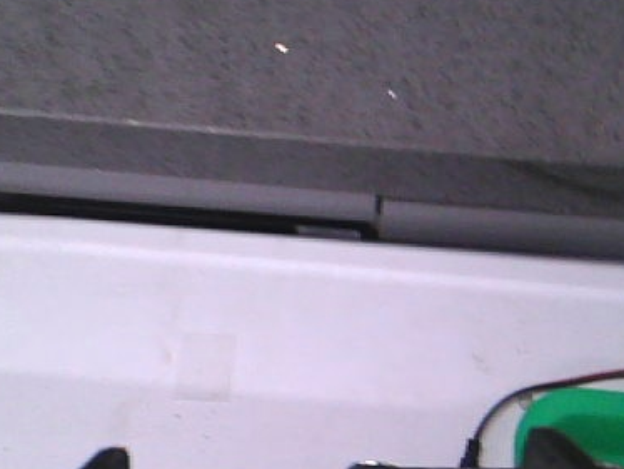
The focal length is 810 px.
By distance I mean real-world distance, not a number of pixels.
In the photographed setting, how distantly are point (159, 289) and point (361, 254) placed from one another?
4.61 inches

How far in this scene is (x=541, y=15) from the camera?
18.05 inches

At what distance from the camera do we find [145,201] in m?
0.476

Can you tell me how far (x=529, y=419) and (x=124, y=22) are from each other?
0.962 feet

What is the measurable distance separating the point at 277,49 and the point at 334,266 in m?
0.124

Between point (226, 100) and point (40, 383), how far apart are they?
0.174m

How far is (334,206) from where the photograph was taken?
1.493ft

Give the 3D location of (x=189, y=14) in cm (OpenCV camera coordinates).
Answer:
(-6.6, -11.9, 45.2)

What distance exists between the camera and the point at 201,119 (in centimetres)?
40.8

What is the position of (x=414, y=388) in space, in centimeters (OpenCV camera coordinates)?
(5.4, 8.0, 42.3)

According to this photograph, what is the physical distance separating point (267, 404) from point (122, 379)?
3.05 inches

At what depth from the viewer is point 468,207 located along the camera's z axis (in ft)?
1.441

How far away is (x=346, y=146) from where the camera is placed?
40.2cm

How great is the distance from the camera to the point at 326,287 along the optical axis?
46.0 centimetres

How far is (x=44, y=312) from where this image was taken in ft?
1.477

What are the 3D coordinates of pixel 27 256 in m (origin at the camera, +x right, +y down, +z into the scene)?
(-0.163, 0.013, 0.473)

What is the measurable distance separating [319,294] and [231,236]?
6.6 centimetres

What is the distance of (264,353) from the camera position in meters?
0.435
